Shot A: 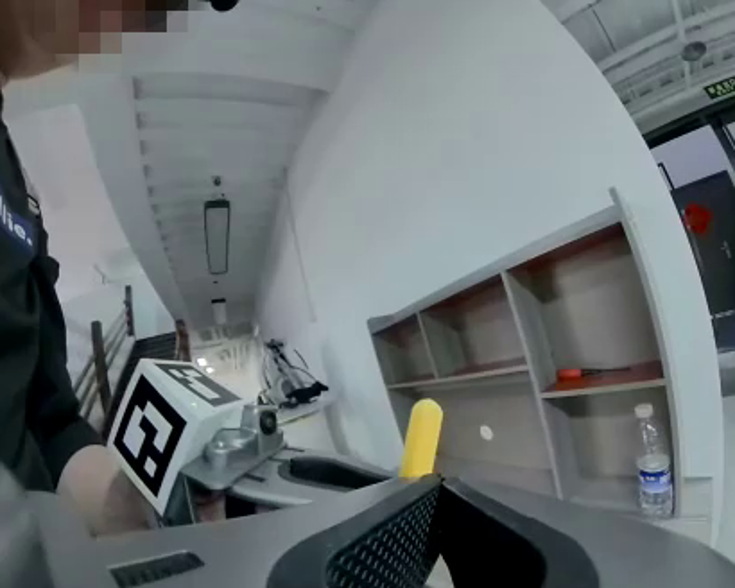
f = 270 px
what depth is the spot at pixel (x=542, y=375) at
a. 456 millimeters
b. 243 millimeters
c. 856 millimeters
a
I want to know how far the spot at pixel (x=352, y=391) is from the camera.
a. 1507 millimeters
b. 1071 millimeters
a
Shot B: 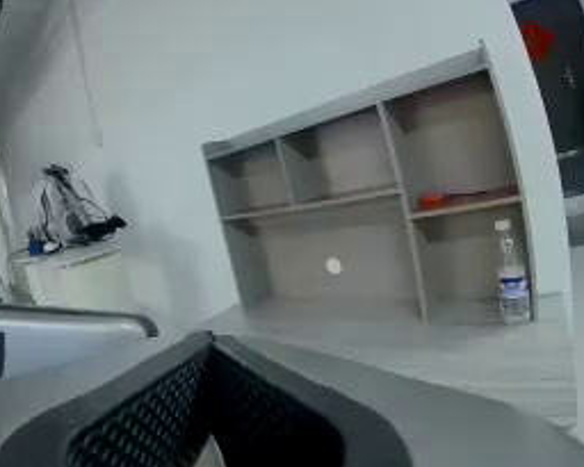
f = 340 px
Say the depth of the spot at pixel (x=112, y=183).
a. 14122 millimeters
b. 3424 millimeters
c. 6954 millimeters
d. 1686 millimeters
d
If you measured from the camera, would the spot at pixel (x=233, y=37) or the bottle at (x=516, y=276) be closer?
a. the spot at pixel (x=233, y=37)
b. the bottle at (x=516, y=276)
b
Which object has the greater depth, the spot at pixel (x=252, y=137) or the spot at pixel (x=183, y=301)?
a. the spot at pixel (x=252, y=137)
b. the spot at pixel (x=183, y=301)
b
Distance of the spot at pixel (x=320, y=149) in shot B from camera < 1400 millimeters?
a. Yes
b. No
a
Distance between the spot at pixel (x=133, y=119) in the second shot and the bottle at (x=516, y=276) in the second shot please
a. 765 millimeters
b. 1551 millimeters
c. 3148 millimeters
b
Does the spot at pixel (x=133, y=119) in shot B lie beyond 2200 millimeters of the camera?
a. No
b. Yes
a
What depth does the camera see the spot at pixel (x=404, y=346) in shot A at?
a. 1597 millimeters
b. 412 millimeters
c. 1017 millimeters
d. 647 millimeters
c
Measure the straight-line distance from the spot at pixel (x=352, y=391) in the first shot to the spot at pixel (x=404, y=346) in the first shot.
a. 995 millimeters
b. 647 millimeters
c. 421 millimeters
b
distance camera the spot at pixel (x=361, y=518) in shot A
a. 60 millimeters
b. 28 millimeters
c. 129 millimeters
a
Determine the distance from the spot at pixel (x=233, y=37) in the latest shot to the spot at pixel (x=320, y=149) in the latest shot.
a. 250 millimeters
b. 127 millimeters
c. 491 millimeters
c
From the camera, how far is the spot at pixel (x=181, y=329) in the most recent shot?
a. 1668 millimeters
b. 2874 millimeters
a
